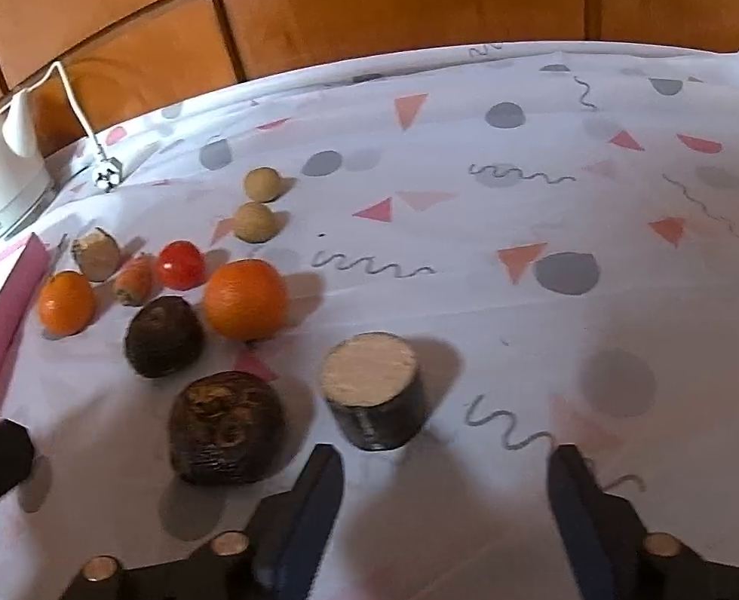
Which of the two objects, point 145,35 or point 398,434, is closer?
point 398,434

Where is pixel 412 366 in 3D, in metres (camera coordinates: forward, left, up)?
(0.153, -0.014, -0.022)

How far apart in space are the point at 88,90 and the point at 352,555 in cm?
62.6

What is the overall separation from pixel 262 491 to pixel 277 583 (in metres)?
0.090

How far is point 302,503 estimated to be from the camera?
92mm

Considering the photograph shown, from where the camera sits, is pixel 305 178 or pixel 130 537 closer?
pixel 130 537

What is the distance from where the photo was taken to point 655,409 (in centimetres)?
14.2

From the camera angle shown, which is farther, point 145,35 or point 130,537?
point 145,35

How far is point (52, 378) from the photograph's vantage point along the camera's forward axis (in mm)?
227

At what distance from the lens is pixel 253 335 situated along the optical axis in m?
0.206

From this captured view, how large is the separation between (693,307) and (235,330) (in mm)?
206

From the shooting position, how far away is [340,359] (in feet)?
0.532

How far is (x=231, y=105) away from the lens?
1.545 feet

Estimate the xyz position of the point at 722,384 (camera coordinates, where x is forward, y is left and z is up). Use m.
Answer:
(0.140, -0.135, -0.031)

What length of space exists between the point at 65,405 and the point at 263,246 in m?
0.150

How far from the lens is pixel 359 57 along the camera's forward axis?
17.99 inches

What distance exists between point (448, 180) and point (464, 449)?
187 mm

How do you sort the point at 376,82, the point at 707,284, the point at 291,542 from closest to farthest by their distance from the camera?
the point at 291,542
the point at 707,284
the point at 376,82

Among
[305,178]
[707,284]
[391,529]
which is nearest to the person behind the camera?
[391,529]

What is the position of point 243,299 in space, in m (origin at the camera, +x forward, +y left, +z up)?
(0.198, 0.055, 0.001)

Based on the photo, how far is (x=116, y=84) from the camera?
0.485 metres

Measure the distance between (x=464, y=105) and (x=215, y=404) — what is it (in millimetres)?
278

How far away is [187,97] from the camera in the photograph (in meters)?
0.500
